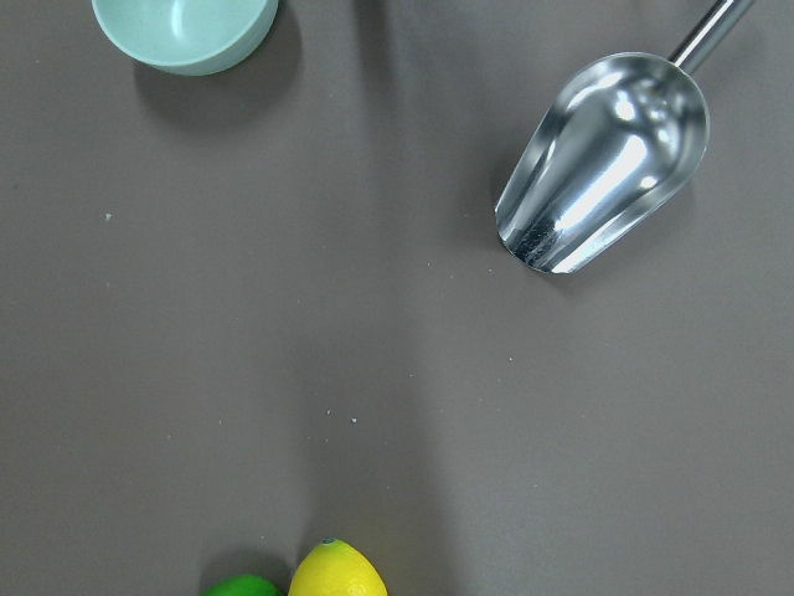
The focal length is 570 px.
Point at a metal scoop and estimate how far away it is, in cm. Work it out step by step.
Pixel: (622, 139)
Edges: (578, 72), (686, 180)
Apparent size = sqrt((686 - 578)^2 + (180 - 72)^2) = 153 px
True size ≈ 9.7 cm
Depth = focal length * true size / apparent size = 570 * 9.7 / 153 = 36.1 cm
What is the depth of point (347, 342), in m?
0.41
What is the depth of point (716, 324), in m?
0.38
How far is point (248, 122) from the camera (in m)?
0.43
